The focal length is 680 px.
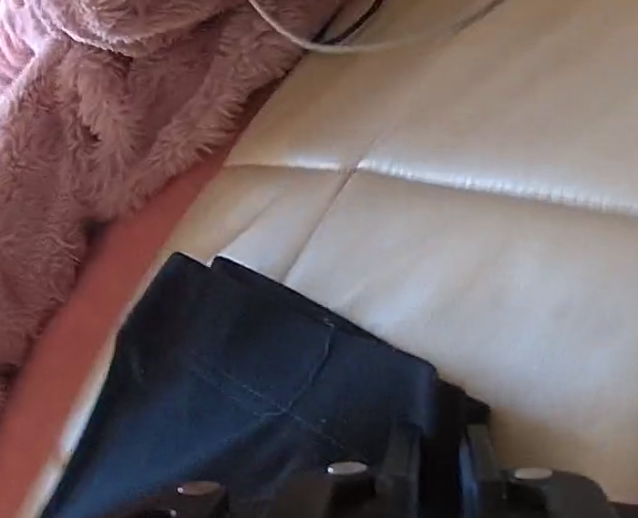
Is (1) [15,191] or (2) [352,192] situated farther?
(1) [15,191]

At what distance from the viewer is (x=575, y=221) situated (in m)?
0.18

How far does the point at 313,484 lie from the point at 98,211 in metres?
0.35

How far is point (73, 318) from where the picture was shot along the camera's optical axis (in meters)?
0.41

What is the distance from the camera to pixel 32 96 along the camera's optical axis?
0.38 meters

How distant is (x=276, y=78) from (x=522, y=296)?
23.1 centimetres

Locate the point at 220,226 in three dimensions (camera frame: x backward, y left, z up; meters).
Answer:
(-0.335, 0.049, 0.016)

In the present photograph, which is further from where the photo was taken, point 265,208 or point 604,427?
point 265,208

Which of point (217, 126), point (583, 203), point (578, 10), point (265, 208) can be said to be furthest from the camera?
point (217, 126)

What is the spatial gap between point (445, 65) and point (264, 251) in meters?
0.11

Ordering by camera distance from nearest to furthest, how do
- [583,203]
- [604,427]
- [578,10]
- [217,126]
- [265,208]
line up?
[604,427]
[583,203]
[578,10]
[265,208]
[217,126]

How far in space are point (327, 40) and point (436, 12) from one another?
7.2cm

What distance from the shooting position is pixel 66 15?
326 mm

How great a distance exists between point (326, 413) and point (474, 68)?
0.15 meters

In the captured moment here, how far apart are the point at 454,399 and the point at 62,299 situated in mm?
324

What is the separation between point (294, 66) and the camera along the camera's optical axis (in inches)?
14.60

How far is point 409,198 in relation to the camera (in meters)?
0.24

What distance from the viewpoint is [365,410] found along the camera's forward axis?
174 mm

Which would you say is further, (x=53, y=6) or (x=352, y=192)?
(x=53, y=6)

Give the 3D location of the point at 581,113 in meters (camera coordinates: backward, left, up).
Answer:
(-0.205, -0.084, 0.048)

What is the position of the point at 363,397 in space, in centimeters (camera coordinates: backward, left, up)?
(-17.7, -1.1, -3.6)

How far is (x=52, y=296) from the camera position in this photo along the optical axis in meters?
0.41

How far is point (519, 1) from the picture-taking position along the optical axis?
26.2 cm
